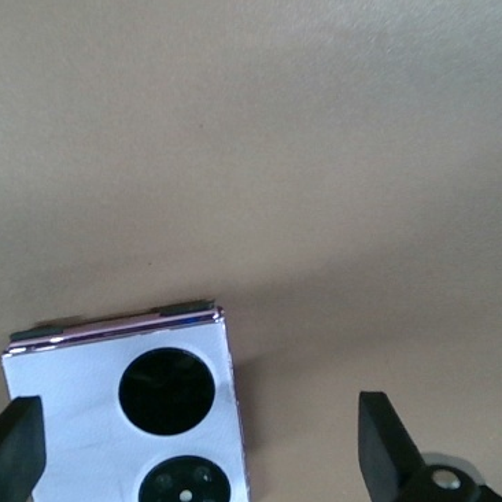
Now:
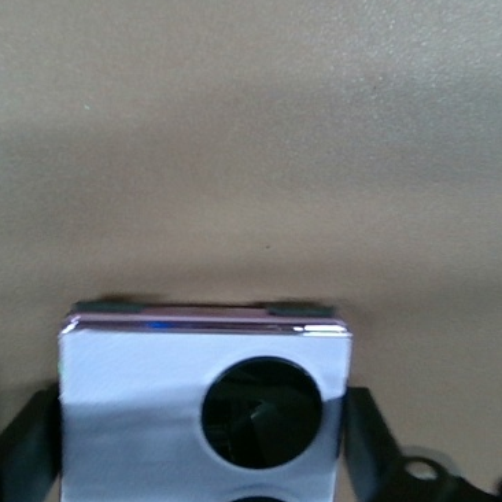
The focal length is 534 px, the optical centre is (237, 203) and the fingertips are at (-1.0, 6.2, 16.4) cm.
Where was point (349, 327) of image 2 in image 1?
[225, 313]
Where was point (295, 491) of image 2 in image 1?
[208, 447]
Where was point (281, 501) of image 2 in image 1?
[198, 456]
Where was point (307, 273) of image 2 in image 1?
[188, 278]
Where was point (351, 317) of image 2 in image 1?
[232, 305]
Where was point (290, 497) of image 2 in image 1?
[204, 452]
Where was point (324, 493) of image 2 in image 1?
[232, 444]
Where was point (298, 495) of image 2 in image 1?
[211, 450]
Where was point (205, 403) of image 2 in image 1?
[121, 393]
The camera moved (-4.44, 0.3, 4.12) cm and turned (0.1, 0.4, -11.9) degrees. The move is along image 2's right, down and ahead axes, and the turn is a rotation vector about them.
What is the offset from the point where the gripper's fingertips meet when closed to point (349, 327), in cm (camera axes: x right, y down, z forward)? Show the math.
Match in image 1: (225, 313)
Lens distortion: small
Without the rotation = (225, 313) rotated by (-0.1, -0.4, 11.9) degrees = (199, 309)
Disparity in x = 199 - 349 = -150 px
Pixels from centre = 199 - 237 = -38 px
Depth = (focal length × move right - pixels from centre × move ahead) / disparity = (534 × (-4.44) - (-38) × 4.12) / (-150) = (-2370.96 - (-156.56)) / (-150) = -2214.4 / (-150) = 14.8 cm
Right of the camera = (x - centre x) × depth / focal length = (349 - 237) × 14.8 / 534 = 3.1 cm
Down from the camera = (y - centre y) × depth / focal length = (327 - 203) × 14.8 / 534 = 3.4 cm
From the fingertips = (right, down, depth) - fingertips = (3.1, 3.4, 14.8) - (-1.0, 6.2, 16.4) = (4.1, -2.8, -1.6) cm
Between the fingers? no
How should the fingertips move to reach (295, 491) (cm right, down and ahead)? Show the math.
Match in image 1: (208, 447)
Lens distortion: small
Without the rotation = (208, 447) rotated by (-0.1, -0.4, 11.9) degrees = (154, 437)
Disparity in x = 154 - 295 = -141 px
Pixels from centre = 154 - 237 = -83 px
Depth = (focal length × move right - pixels from centre × move ahead) / disparity = (534 × (-4.44) - (-83) × 4.12) / (-141) = (-2370.96 - (-341.96)) / (-141) = -2029 / (-141) = 14.4 cm
Right of the camera = (x - centre x) × depth / focal length = (295 - 237) × 14.4 / 534 = 1.6 cm
Down from the camera = (y - centre y) × depth / focal length = (491 - 203) × 14.4 / 534 = 7.8 cm
From the fingertips = (right, down, depth) - fingertips = (1.6, 7.8, 14.4) - (-1.0, 6.2, 16.4) = (2.6, 1.6, -2.0) cm
Between the fingers? maybe
